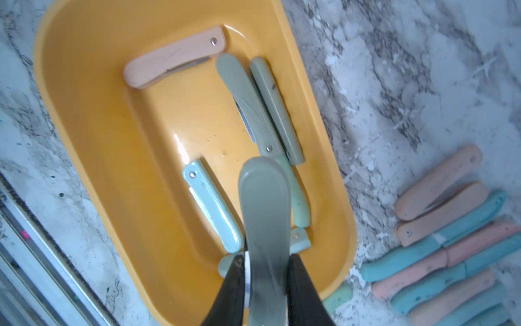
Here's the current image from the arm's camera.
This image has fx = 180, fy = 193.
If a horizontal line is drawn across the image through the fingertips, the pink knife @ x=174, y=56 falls above it.
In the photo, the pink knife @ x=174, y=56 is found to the left of the gripper.
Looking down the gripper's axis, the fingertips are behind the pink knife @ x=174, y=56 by 12.8 cm.
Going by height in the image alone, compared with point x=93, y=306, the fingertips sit higher.
